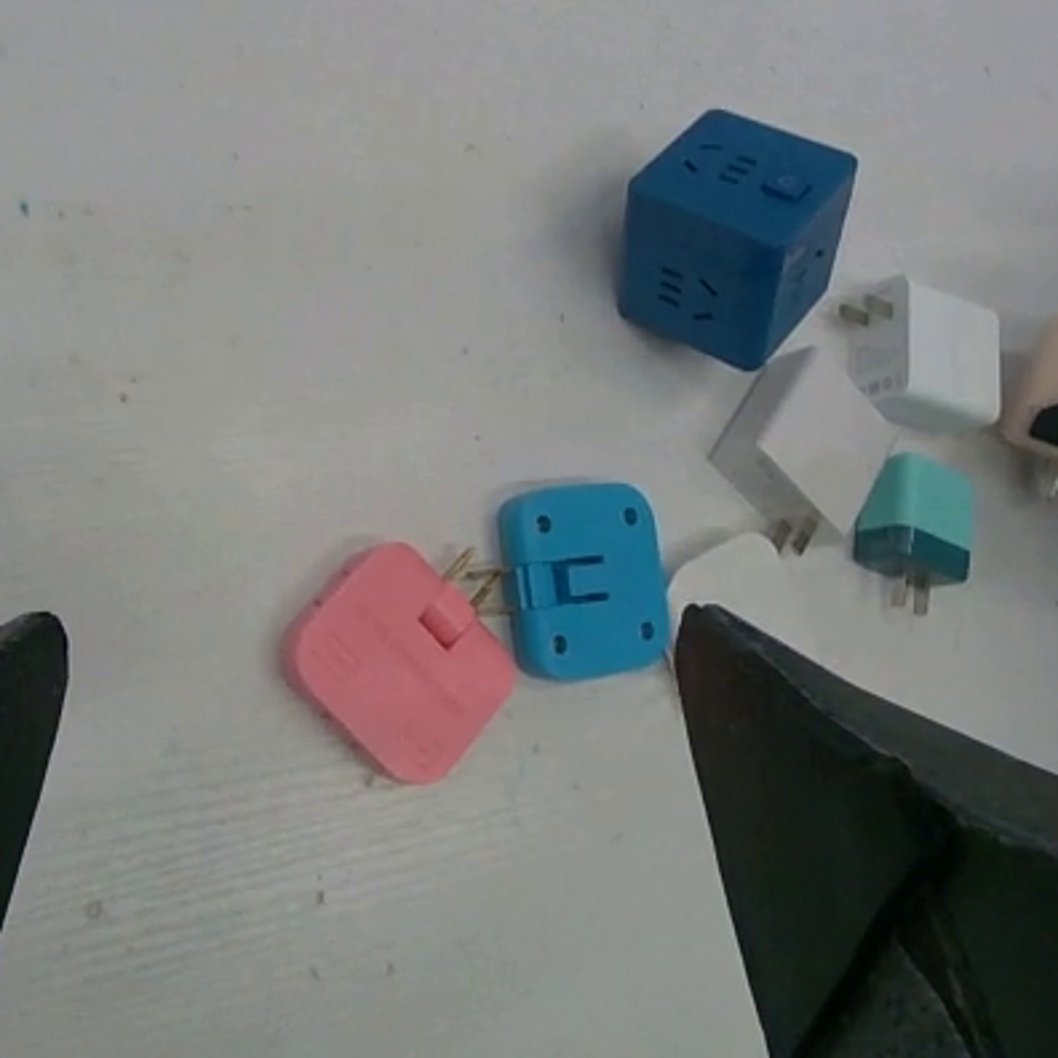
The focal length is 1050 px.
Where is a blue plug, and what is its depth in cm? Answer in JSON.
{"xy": [730, 233], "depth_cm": 33.5}
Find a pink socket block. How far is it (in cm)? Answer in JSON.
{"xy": [394, 655], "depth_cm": 31.5}
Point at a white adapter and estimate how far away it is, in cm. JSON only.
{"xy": [923, 348], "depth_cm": 42.1}
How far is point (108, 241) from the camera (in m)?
0.316
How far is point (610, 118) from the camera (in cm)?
41.2
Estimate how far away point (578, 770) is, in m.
0.353
